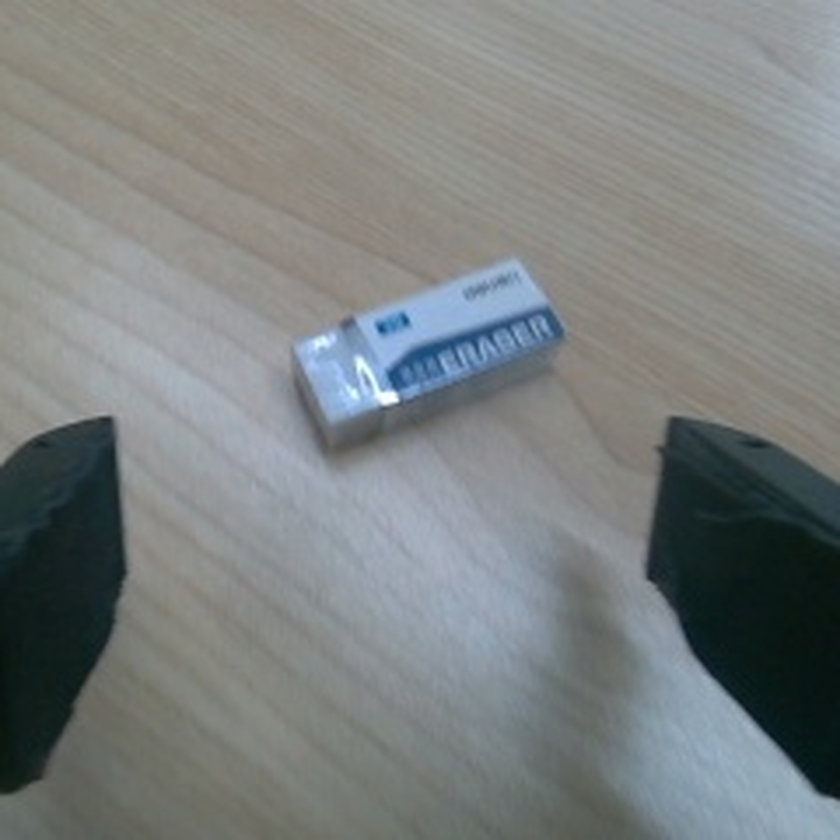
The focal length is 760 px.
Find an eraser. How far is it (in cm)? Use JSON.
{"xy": [442, 344], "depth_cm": 12.6}
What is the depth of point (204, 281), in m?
0.147
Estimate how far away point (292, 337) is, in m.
0.141
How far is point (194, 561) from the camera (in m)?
0.123
